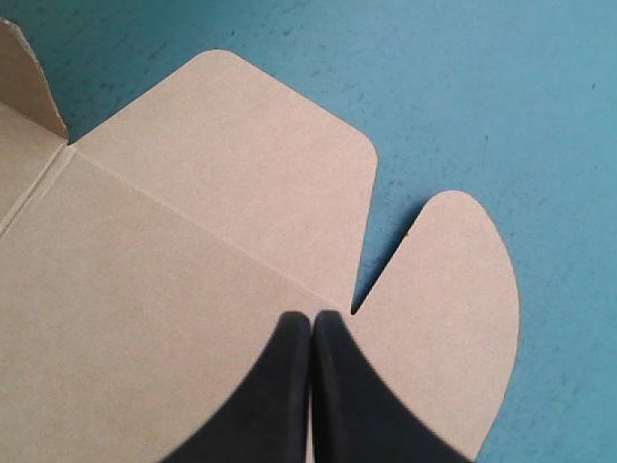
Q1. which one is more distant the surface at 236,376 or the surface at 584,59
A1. the surface at 584,59

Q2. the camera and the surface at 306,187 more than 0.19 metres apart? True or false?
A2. true

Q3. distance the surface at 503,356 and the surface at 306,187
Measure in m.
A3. 0.154 metres

